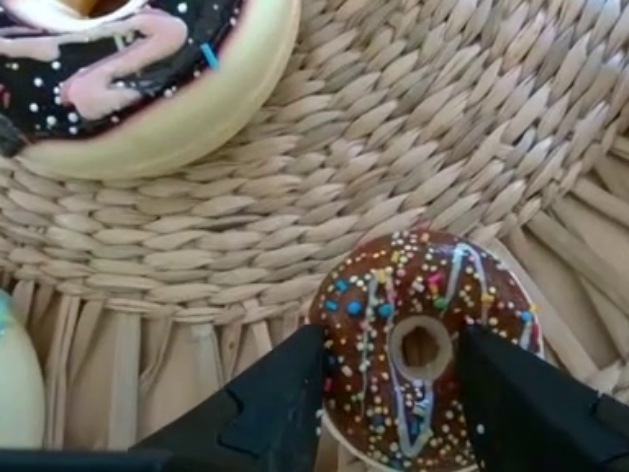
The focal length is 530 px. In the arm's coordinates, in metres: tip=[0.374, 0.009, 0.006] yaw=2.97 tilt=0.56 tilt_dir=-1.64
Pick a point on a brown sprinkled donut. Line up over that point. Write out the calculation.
Brown sprinkled donut: pixel (420, 284)
Spot straight below the gripper: (378, 348)
Offset right in the picture ≈ 0.008 m
Offset up in the picture ≈ 0.012 m
Picture right, in the arm's axes = (cos(yaw), sin(yaw)) = (cos(2.97), sin(2.97)) = (-0.985, 0.171)
Picture up, in the arm's axes = (-sin(yaw), cos(yaw)) = (-0.171, -0.985)
Move = offset right × picture right + offset up × picture up = 0.008 × (-0.985, 0.171) + 0.012 × (-0.171, -0.985) = (-0.010, -0.010) m
Goal = tip + move = (0.374, 0.009) + (-0.010, -0.010) = (0.364, -0.001) m
Length of the move = √((-0.010)² + (-0.010)²) = 0.014 m
Lined up before the move (within 0.02 m)? 0.014 < 0.02, so yes
